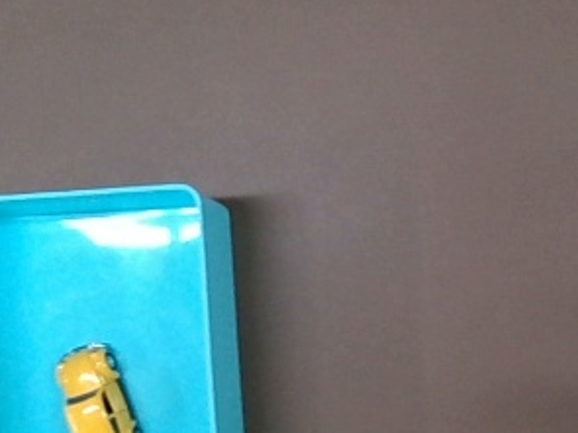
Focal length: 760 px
Question: camera to the yellow beetle car at pixel 102,412 distance pls
[centimeters] Round it. Return JSON.
Answer: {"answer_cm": 65}

Question: Quick one: depth of the spot at 192,185 in centimeters? Round it. Return JSON.
Answer: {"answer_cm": 67}

Question: what is distance of the spot at 177,46 to the camera
[centimeters] Round it. Return JSON.
Answer: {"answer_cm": 68}

Question: How far is the spot at 341,8 from me, looking through this camera in centimeters? Round it. Return JSON.
Answer: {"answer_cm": 65}

Question: Determine the distance from the yellow beetle car at pixel 102,412 to the spot at 79,44. [centimeters] Round it. Return JSON.
Answer: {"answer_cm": 31}

Question: What's the camera's distance to the spot at 28,392 in centimeters? Round it. Return JSON.
Answer: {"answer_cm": 70}

Question: Guess how far the spot at 179,126 is from the lens. [centimeters] Round it. Return JSON.
Answer: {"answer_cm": 68}

